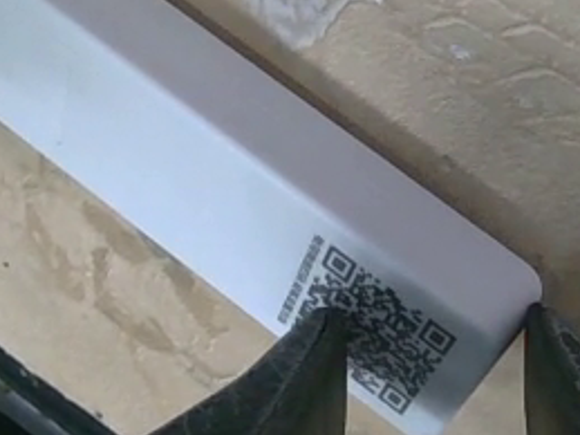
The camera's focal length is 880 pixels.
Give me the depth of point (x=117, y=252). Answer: 21.2 centimeters
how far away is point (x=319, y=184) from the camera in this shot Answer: 14.3 centimeters
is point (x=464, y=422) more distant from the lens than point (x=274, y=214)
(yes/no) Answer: yes
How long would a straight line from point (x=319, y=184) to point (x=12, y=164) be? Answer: 10.3 centimeters
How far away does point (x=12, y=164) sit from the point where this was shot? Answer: 22.0 centimeters
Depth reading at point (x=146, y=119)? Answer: 15.4 centimeters
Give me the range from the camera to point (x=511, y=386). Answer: 16.2 centimeters
